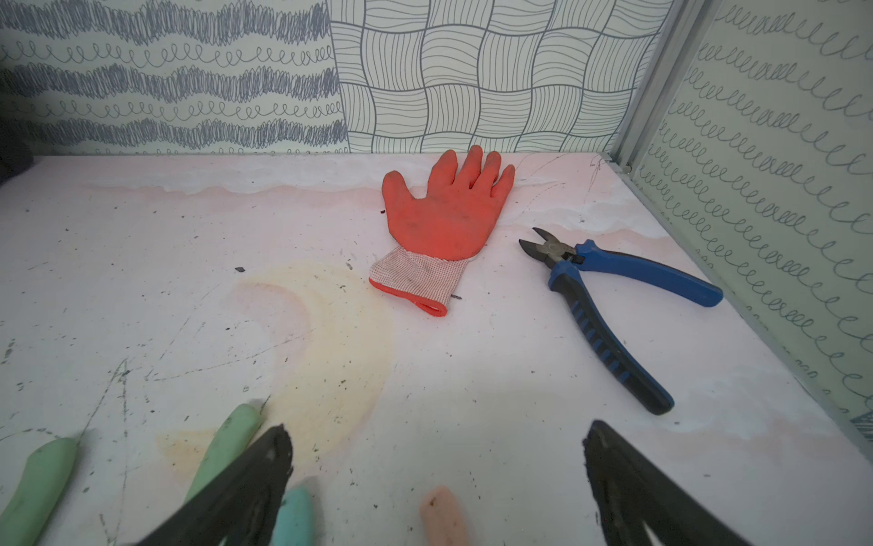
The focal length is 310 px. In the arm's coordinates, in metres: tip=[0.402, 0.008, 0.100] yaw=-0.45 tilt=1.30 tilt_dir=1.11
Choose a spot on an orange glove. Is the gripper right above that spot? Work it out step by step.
Orange glove: pixel (449, 212)
Going straight down, the gripper lands at: (428, 505)
Gap right in the image ≈ 0.014 m
Gap up in the image ≈ 0.205 m
Image right, in the arm's axes = (cos(yaw), sin(yaw)) = (cos(-0.45), sin(-0.45)) = (0.900, -0.435)
Image up, in the arm's axes = (-sin(yaw), cos(yaw)) = (0.435, 0.900)
Move = gap right · image right + gap up · image up = 0.014 · (0.900, -0.435) + 0.205 · (0.435, 0.900) = (0.102, 0.178) m
Target = tip + move = (0.402, 0.008) + (0.102, 0.178) = (0.504, 0.186) m
Distance to move = √(0.102² + 0.178²) = 0.205 m
Lined up (within 0.02 m)? 0.205 ≥ 0.02, so no
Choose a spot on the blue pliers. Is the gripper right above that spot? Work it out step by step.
Blue pliers: pixel (567, 265)
Going straight down, the gripper lands at: (428, 505)
Gap right in the image ≈ 0.104 m
Gap up in the image ≈ 0.140 m
Image right, in the arm's axes = (cos(yaw), sin(yaw)) = (cos(-0.45), sin(-0.45)) = (0.900, -0.435)
Image up, in the arm's axes = (-sin(yaw), cos(yaw)) = (0.435, 0.900)
Move = gap right · image right + gap up · image up = 0.104 · (0.900, -0.435) + 0.140 · (0.435, 0.900) = (0.154, 0.081) m
Target = tip + move = (0.402, 0.008) + (0.154, 0.081) = (0.556, 0.089) m
Distance to move = √(0.154² + 0.081²) = 0.174 m
Lined up (within 0.02 m)? 0.174 ≥ 0.02, so no
